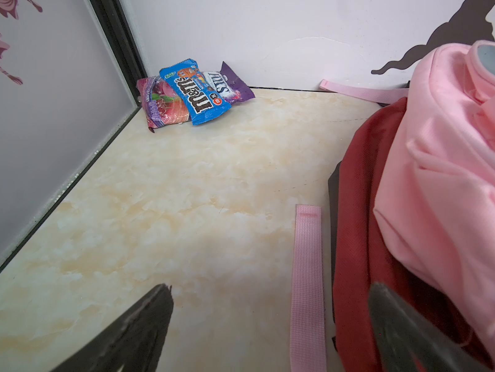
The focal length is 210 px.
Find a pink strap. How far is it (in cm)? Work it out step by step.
Pixel: (307, 313)
Endpoints: (292, 288), (323, 288)
Size in the image = 323 − 292 = 31 px
Real size ≈ 2.5 cm
Depth = focal length × real size / size in the image = 210 × 2.5 / 31 = 16.9 cm
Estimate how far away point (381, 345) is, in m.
0.087
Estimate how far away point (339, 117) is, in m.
0.343
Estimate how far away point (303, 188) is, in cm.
23.9
